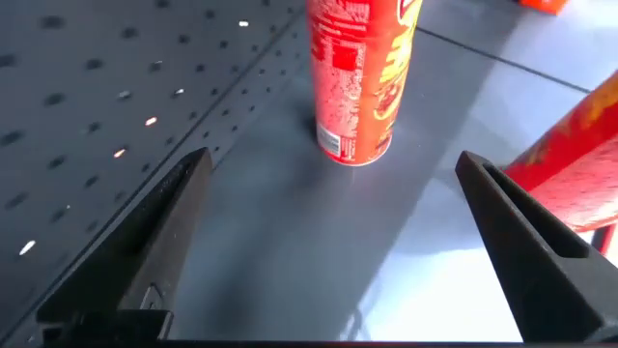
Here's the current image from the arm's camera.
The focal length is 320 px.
The spot at x=385, y=201 sits 0.254 m from the camera.
Checking the spot at x=270, y=20 against the spot at x=539, y=212, the farther from the camera turns out to be the spot at x=270, y=20.
Ranking the spot at x=570, y=244 and the spot at x=77, y=133 by depth, the farther comes out as the spot at x=77, y=133.
The z-distance from the camera to the spot at x=97, y=310 is 0.063 m.
The camera sees the spot at x=552, y=85 at a depth of 0.297 m.
The spot at x=97, y=310 and the spot at x=570, y=244 sit about 0.111 m from each other.
The spot at x=552, y=85 and the spot at x=77, y=133 sit about 0.377 m from each other.
